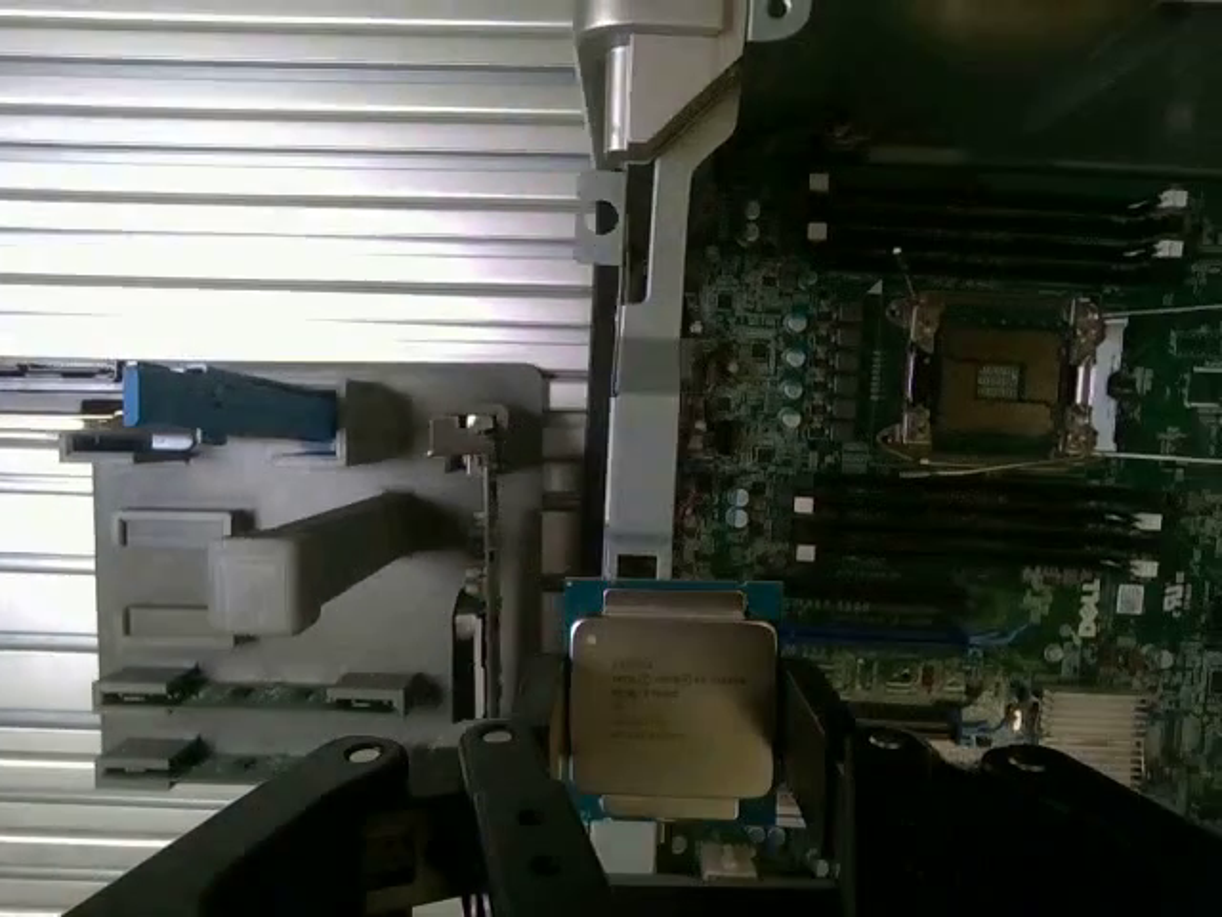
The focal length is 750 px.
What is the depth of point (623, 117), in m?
0.191
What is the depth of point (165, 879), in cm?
7.2
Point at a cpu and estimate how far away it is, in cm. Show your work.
Location: (673, 713)
Opposite edges: (665, 818), (672, 584)
Size in the image = √((672 − 665)² + (818 − 584)²) = 234 px
Real size ≈ 4.3 cm
Depth = focal length × real size / size in the image = 750 × 4.3 / 234 = 13.8 cm
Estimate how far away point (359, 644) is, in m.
0.360
